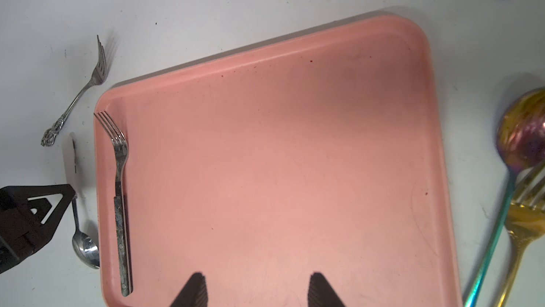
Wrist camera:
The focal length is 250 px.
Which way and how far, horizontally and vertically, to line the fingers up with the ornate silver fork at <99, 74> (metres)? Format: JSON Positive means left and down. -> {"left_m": 0.223, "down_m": -0.016}
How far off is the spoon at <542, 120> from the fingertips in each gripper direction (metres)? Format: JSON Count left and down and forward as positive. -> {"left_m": -0.189, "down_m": -0.028, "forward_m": 0.092}
